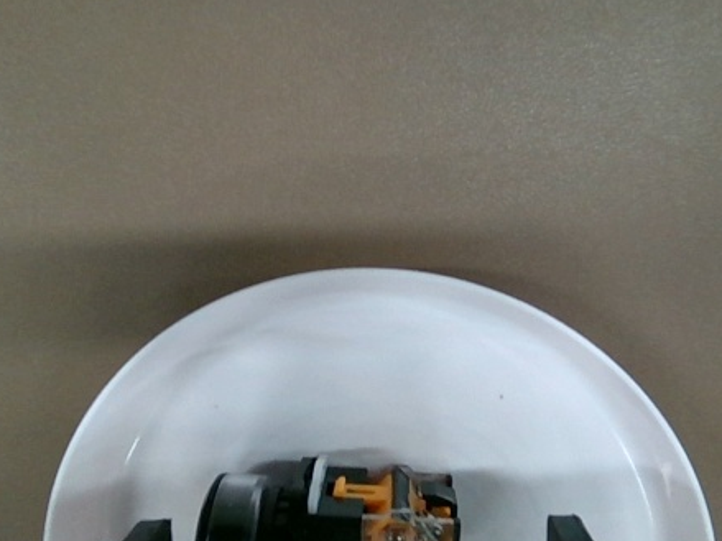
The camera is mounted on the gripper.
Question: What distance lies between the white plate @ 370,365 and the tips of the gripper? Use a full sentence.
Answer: The distance from the fingertips to the white plate @ 370,365 is 0.044 metres.

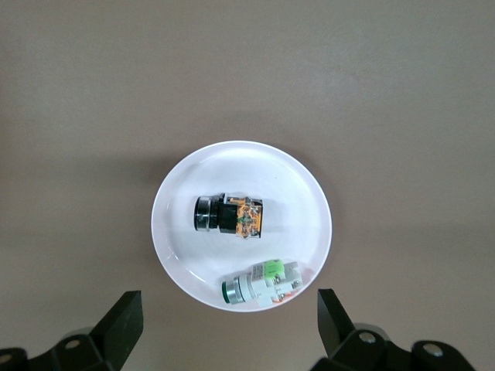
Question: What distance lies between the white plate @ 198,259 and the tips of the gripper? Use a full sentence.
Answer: The distance from the fingertips to the white plate @ 198,259 is 0.175 metres.

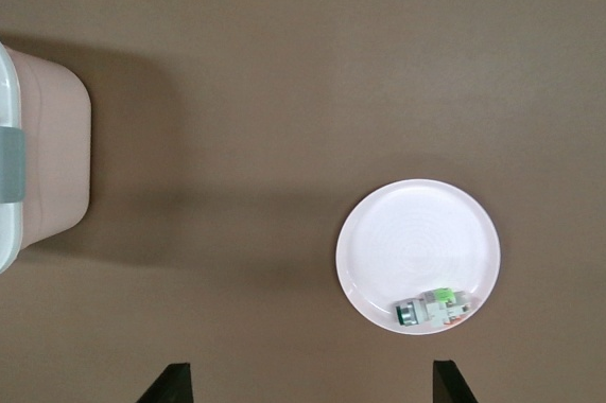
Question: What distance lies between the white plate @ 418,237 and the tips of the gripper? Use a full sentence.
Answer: The distance from the fingertips to the white plate @ 418,237 is 0.333 metres.

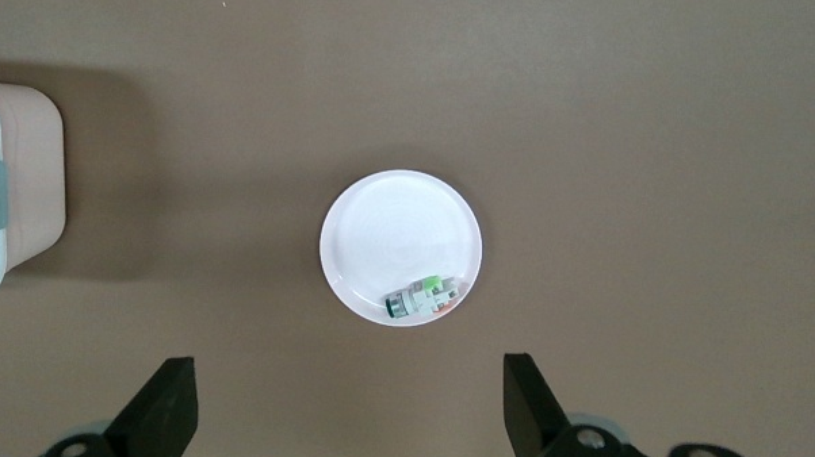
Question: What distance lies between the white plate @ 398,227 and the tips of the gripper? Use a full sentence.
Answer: The distance from the fingertips to the white plate @ 398,227 is 0.445 metres.

